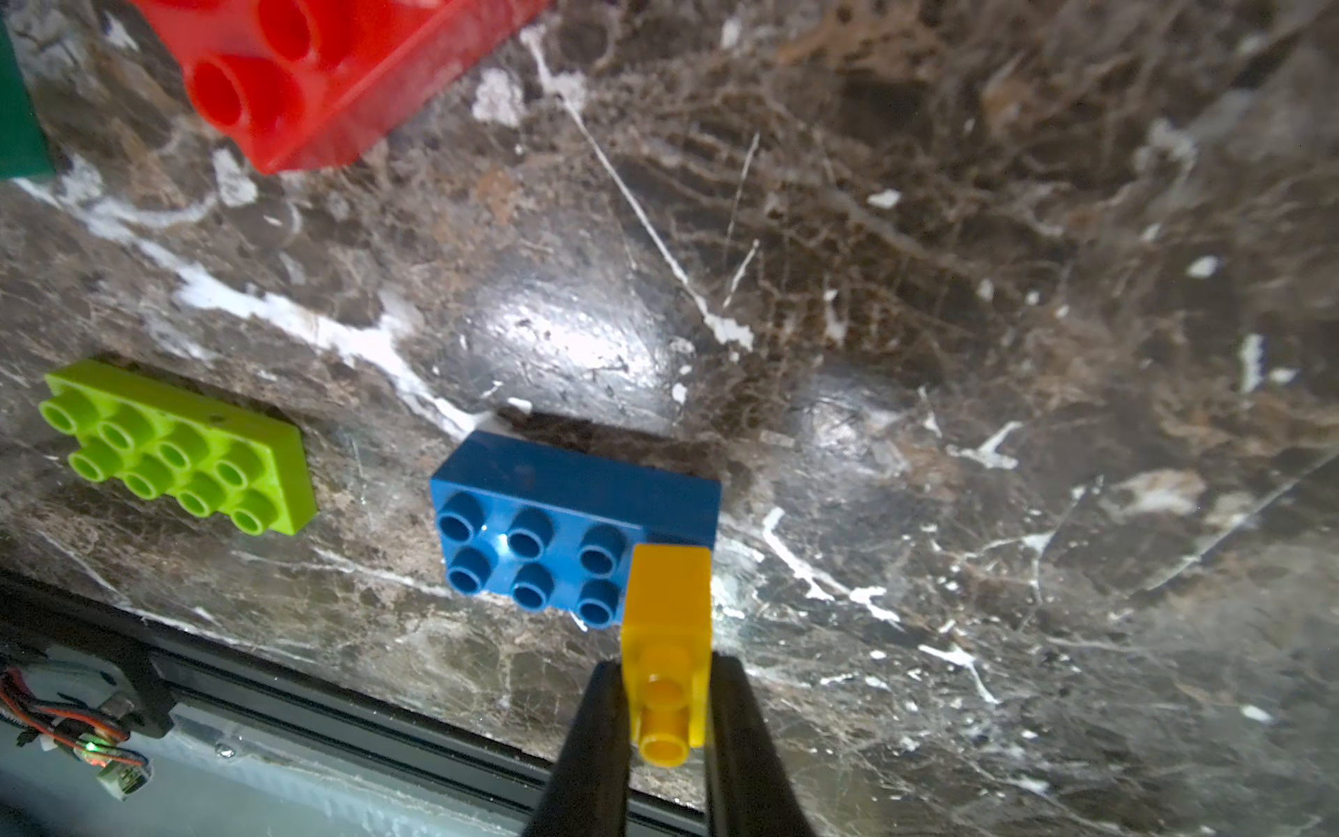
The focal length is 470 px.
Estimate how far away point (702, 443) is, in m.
0.11
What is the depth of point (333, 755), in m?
0.23
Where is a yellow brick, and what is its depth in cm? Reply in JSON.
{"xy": [668, 637], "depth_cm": 8.0}
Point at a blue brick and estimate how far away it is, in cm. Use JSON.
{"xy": [549, 521], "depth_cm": 10.2}
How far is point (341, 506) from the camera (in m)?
0.14
